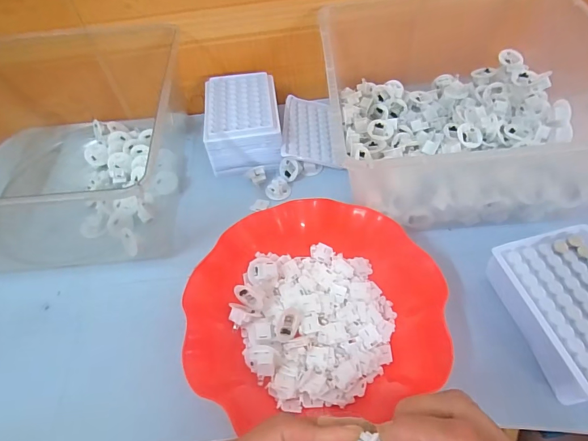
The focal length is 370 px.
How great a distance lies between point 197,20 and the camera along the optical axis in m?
0.492

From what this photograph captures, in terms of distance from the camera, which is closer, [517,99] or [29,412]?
[29,412]

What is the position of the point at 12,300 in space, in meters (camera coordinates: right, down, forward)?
(-0.305, 0.086, 0.406)

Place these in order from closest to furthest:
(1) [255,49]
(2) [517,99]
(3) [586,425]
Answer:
(3) [586,425] → (2) [517,99] → (1) [255,49]

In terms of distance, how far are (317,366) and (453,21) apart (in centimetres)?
48.8

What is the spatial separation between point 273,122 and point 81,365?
34.5 centimetres

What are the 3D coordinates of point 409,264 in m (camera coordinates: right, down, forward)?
(0.110, 0.042, 0.357)

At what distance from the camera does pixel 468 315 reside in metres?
0.372

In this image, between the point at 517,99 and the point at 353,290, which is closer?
the point at 353,290

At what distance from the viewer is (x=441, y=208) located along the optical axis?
395 mm

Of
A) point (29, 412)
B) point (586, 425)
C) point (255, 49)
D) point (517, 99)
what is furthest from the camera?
point (255, 49)

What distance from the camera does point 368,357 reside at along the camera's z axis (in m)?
0.340

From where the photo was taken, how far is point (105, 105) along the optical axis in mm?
584

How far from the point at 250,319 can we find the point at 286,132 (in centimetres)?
26.0

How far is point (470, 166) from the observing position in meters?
0.414

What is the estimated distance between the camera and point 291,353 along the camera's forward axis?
345mm

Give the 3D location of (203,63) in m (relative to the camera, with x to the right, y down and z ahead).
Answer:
(-0.129, -0.225, 0.537)

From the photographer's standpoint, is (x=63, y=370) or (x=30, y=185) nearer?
(x=63, y=370)

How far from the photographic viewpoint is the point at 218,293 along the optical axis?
36.2 centimetres

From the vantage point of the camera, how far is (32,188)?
50.4cm

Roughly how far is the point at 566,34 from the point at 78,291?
0.628 m

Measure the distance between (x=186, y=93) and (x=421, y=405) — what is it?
52.3 centimetres

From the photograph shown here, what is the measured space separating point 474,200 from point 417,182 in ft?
0.200
